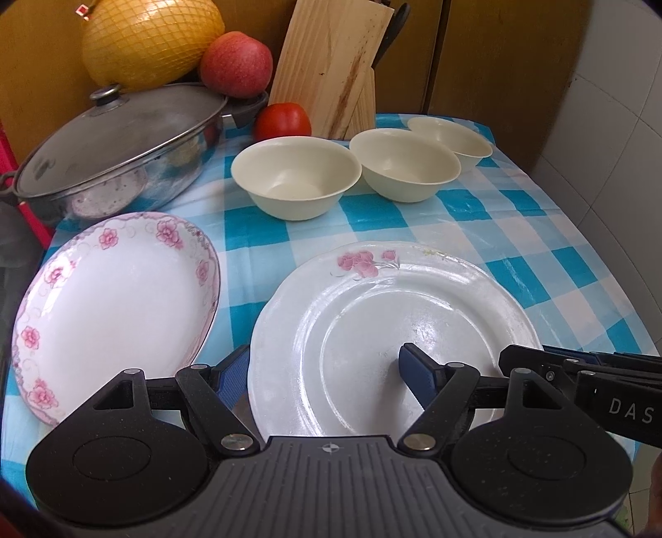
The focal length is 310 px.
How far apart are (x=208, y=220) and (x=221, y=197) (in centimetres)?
3.6

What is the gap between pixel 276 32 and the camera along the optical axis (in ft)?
1.037

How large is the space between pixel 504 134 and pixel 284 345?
0.649 metres

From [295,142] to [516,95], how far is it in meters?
0.496

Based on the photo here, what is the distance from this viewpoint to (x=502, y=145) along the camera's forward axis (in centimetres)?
55.7

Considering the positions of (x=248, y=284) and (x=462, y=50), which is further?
(x=462, y=50)

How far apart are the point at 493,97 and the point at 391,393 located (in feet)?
1.912

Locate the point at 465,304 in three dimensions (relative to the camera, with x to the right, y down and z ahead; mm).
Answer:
(82, 15, 174)

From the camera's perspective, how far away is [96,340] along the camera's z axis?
0.176 m

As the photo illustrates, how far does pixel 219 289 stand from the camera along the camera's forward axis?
0.176 metres

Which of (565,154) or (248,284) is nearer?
(248,284)

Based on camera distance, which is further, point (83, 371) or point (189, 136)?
point (189, 136)

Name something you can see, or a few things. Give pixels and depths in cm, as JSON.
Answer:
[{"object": "white plate", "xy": [393, 298], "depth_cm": 17.6}, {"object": "checked cloth", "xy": [538, 248], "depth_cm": 28.4}, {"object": "knife block", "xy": [331, 66], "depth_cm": 30.7}, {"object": "pot", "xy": [120, 137], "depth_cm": 20.1}, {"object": "pink plate", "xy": [116, 298], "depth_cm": 19.9}]

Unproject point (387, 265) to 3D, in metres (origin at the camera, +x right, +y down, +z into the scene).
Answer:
(0.034, -0.009, 0.182)

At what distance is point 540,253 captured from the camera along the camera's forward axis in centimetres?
27.9

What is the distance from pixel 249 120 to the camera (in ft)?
0.999

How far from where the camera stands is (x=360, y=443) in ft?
0.203

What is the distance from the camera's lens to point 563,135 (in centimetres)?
50.8
